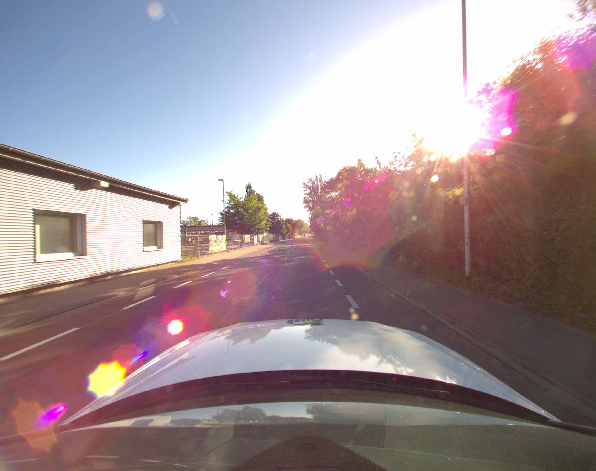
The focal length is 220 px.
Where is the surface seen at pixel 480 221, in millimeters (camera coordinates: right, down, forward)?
(4476, -323, 5606)

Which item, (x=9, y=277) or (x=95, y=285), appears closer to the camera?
(x=9, y=277)

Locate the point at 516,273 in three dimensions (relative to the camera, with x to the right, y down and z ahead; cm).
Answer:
(463, 83, 482)

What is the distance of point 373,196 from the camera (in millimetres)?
15228

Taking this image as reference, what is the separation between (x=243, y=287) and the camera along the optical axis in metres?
6.40

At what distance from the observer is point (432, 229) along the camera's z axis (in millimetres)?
7471

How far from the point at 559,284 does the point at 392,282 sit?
136 inches

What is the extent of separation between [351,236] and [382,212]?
8040mm

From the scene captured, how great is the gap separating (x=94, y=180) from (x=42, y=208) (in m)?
1.78

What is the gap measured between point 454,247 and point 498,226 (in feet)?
4.91

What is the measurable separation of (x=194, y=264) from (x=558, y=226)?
13.9m

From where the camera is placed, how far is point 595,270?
337 centimetres

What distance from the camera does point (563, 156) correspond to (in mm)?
3748

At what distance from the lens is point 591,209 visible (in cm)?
348

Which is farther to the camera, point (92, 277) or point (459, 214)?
point (92, 277)

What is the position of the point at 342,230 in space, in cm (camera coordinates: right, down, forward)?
(447, -40, 2451)

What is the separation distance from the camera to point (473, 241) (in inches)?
236

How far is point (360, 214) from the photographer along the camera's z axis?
17.1 metres

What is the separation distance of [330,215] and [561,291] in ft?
61.9

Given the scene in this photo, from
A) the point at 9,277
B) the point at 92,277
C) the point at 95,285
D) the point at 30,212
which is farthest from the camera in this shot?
the point at 92,277

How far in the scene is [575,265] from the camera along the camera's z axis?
3.64 meters

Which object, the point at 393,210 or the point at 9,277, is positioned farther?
the point at 393,210

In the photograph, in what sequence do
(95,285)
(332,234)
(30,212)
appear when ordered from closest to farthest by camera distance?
(30,212) < (95,285) < (332,234)
